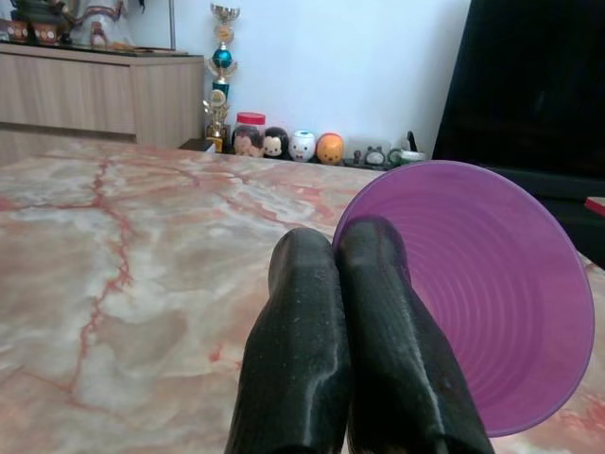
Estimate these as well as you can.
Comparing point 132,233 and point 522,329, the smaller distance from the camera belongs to point 522,329.
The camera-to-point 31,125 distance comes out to 0.930 m.
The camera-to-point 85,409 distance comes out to 0.235 m.
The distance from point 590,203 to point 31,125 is 1.293 m.
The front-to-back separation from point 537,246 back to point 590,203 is 0.680 m.
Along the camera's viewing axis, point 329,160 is 1.445 m out.
